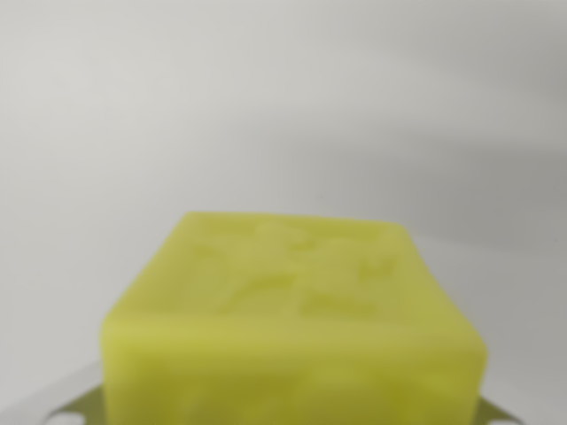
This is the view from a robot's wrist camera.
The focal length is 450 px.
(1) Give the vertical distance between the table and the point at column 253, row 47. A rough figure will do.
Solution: 0 centimetres.
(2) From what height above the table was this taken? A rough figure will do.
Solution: 26 centimetres.
